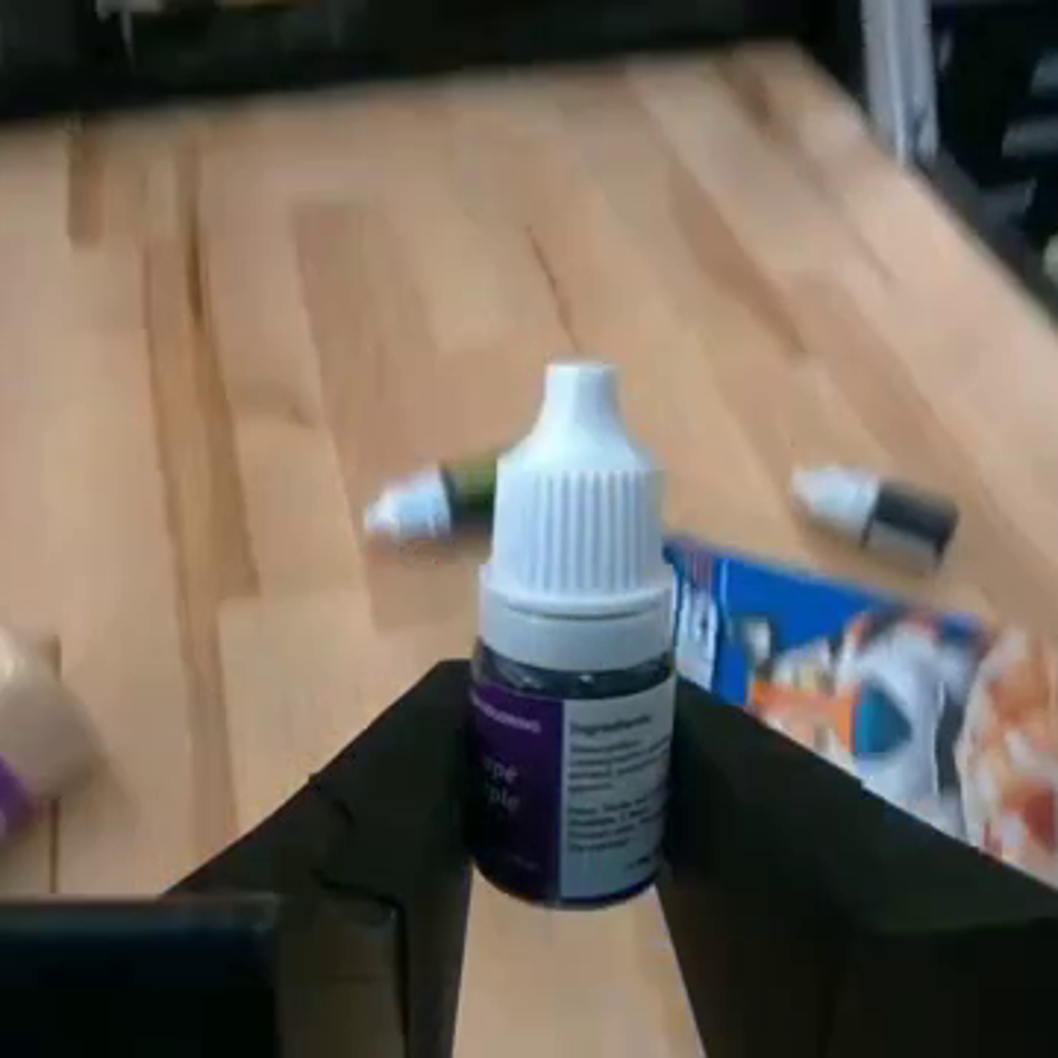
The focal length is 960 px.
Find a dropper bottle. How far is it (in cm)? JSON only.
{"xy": [574, 677], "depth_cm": 8.1}
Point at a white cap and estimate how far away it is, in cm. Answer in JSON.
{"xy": [574, 574], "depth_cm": 7.9}
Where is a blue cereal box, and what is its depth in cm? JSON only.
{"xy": [927, 695], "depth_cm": 21.5}
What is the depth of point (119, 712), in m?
0.255
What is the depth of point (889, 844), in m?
0.065
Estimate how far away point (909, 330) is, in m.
0.357
